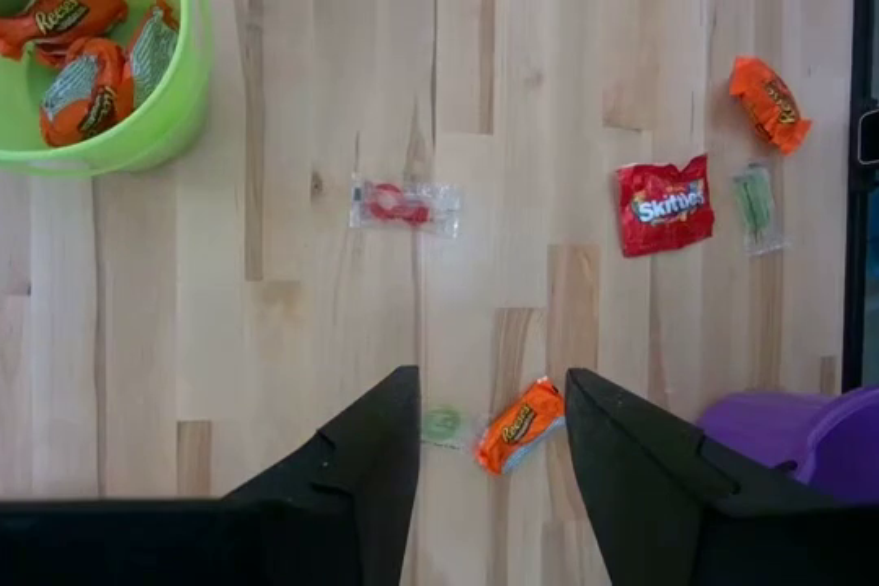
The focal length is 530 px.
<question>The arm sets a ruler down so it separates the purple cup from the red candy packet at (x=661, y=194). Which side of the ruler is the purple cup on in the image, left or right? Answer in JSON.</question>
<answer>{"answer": "right"}</answer>
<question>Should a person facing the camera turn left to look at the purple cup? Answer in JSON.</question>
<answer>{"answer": "yes"}</answer>
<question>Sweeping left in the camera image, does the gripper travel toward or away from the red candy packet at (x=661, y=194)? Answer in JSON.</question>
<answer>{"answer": "away from"}</answer>
